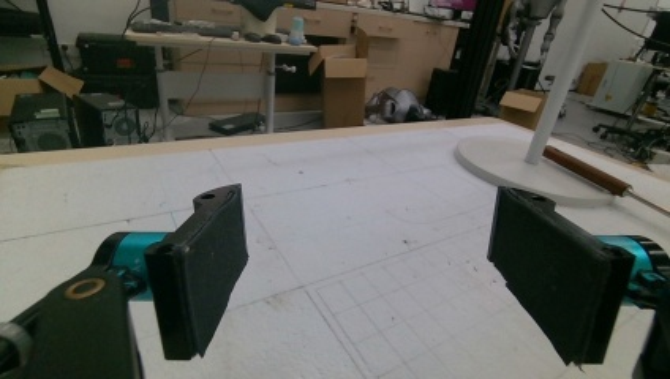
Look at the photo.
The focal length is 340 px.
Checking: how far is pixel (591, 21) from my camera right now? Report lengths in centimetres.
It's about 39.8 cm away.
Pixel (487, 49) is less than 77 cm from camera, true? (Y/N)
N
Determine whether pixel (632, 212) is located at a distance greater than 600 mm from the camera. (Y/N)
N
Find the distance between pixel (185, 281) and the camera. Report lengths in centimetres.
Somewhere near 6.4 cm.
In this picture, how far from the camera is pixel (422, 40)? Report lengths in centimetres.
That's 319.5 cm.
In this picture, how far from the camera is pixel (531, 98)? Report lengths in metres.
Close to 2.803 m.
